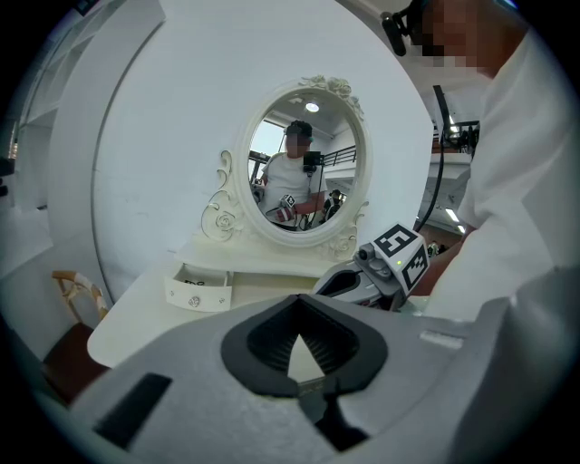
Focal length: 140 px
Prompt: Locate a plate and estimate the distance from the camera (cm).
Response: This photo doesn't show any plate.

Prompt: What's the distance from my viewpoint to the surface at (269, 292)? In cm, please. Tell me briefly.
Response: Relative to the camera, the surface at (269, 292) sits at a depth of 45 cm.

